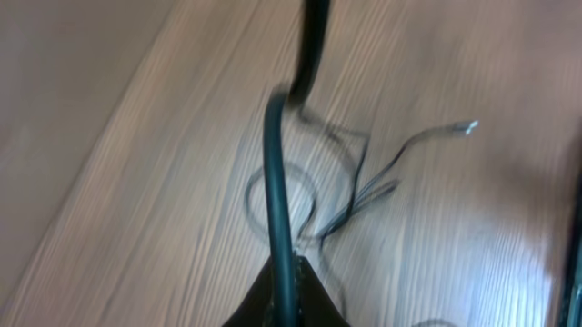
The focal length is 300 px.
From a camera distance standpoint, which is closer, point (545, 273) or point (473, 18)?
point (545, 273)

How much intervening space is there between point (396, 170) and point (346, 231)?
0.12 metres

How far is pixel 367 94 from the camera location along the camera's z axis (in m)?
0.49

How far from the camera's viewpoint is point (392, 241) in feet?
1.38

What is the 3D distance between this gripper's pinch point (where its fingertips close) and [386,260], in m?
0.36

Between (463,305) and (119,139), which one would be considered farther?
(119,139)

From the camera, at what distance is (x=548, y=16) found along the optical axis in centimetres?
48.3

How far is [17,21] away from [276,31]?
0.37m

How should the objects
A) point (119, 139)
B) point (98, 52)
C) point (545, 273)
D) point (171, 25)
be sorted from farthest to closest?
1. point (171, 25)
2. point (119, 139)
3. point (98, 52)
4. point (545, 273)

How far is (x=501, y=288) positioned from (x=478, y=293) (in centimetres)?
3.0

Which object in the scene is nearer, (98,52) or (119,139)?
(98,52)

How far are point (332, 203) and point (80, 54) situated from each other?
0.46 meters

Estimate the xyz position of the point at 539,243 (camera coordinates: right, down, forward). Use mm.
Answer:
(334, 108, 394)

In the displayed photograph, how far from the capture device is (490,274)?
1.285ft

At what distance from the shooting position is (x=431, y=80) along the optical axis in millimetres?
479

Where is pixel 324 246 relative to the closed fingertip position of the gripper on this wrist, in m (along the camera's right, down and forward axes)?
(0.048, 0.087, 0.335)

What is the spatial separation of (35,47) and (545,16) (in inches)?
30.70

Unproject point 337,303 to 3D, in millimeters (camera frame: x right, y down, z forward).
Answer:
(63, 193, 406)

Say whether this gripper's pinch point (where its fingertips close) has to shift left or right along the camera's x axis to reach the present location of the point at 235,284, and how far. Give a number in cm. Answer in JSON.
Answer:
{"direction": "left", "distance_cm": 8.1}

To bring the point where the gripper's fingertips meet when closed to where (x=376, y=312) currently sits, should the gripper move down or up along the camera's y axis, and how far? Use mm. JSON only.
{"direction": "down", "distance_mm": 167}

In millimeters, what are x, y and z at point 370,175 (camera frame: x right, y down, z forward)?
(119, 18, 450)

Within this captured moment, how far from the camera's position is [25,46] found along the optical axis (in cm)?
39.2

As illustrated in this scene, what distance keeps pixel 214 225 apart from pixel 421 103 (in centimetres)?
38.1

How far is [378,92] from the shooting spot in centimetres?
48.6

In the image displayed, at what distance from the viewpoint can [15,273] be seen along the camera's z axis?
1.556ft

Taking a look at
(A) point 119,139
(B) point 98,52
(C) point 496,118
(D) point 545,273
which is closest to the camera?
(D) point 545,273

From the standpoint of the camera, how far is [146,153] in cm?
51.1
